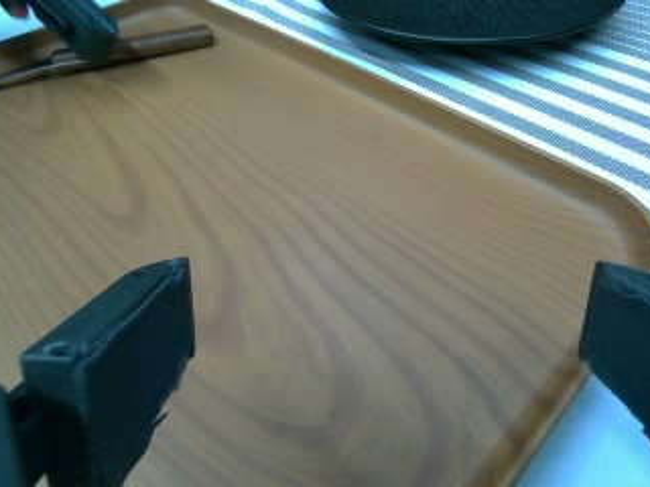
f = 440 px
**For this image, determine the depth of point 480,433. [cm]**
12.5 centimeters

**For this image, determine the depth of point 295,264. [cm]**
17.1 centimeters

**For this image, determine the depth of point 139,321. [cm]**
6.8 centimeters

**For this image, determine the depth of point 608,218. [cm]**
17.1 centimeters

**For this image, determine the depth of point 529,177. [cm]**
19.1 centimeters

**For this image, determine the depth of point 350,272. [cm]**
16.6 centimeters

